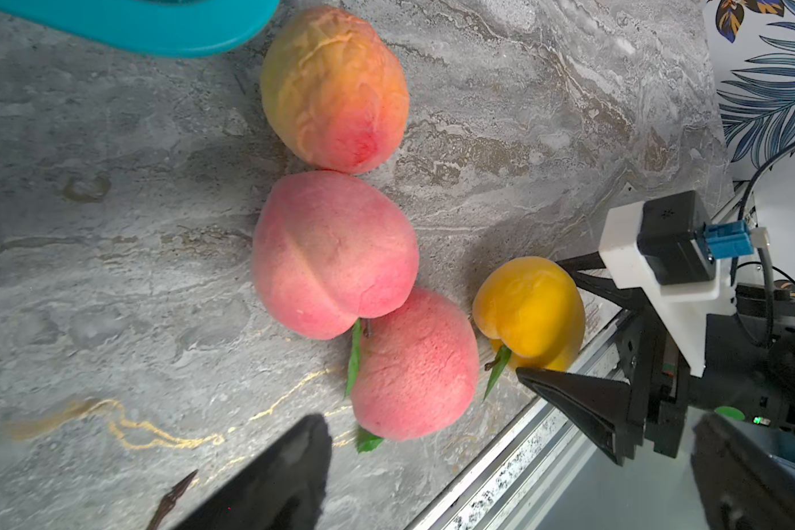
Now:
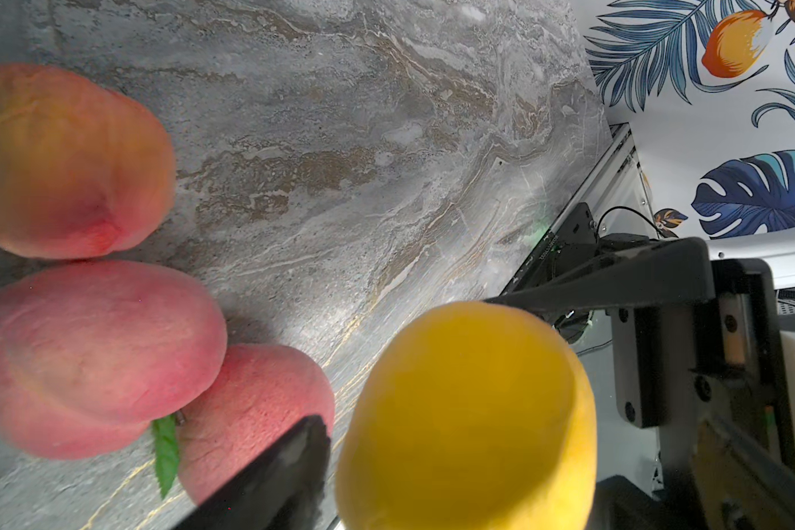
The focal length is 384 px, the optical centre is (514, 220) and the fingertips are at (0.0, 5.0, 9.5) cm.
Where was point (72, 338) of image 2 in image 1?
[335, 222]
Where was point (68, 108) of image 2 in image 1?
[367, 43]
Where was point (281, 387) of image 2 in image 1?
[449, 328]
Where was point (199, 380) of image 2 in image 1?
[400, 294]
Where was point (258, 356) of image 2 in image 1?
[431, 297]
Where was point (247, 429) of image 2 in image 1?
[421, 355]
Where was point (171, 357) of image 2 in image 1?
[392, 263]
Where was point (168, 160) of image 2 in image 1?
[408, 105]
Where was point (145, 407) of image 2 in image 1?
[366, 301]
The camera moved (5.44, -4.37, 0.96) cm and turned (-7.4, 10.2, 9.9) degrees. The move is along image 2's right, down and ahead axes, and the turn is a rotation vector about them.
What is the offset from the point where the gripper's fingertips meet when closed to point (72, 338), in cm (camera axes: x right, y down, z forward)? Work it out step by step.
Same point in image 1: (335, 222)
Lens distortion: small
With the camera's turn undone = (335, 222) rotated by (7.4, -10.2, -9.9) degrees = (242, 210)
Shift in x = 242 - 72 = 170 px
Pixels from centre = 242 - 514 = -272 px
Depth = (focal length * move right - pixels from centre * move ahead) / shift = (384 * 5.44 - (-272) * 0.96) / 170 = (2088.96 - (-261.12)) / 170 = 2350.08 / 170 = 13.8 cm
Right of the camera ≈ -15.9 cm
Down from the camera ≈ 4.0 cm
Offset = (right, down, depth) - fingertips = (-15.9, 4.0, 13.8) - (0.0, 5.0, 9.5) = (-15.9, -1.0, 4.3) cm
Between the fingers? no
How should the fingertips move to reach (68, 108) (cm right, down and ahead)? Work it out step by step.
Same point in image 1: (367, 43)
Lens distortion: small
With the camera's turn undone = (367, 43) rotated by (7.4, -10.2, -9.9) degrees = (228, -3)
Shift in x = 228 - 68 = 160 px
Pixels from centre = 228 - 514 = -286 px
Depth = (focal length * move right - pixels from centre * move ahead) / shift = (384 * 5.44 - (-286) * 0.96) / 160 = (2088.96 - (-274.56)) / 160 = 2363.52 / 160 = 14.8 cm
Right of the camera ≈ -17.3 cm
Down from the camera ≈ -4.0 cm
Offset = (right, down, depth) - fingertips = (-17.3, -4.0, 14.8) - (0.0, 5.0, 9.5) = (-17.3, -9.0, 5.3) cm
Between the fingers? no
